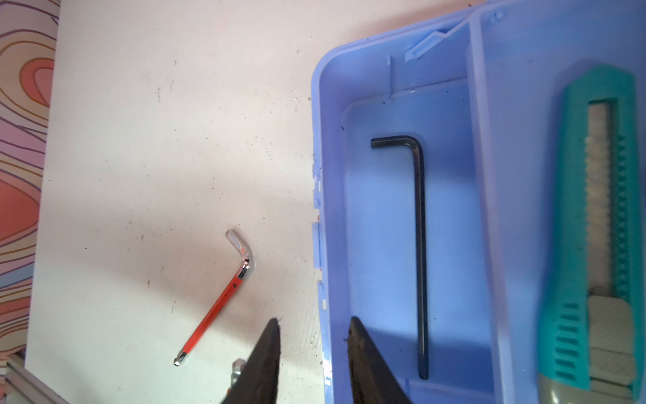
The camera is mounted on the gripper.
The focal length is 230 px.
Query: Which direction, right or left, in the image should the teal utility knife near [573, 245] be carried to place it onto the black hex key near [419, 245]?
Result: left
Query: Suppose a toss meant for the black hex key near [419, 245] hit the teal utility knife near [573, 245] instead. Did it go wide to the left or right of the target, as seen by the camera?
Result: right
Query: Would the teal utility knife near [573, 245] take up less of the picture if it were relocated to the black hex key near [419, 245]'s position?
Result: yes
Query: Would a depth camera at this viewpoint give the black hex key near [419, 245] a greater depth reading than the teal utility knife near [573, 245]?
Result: yes
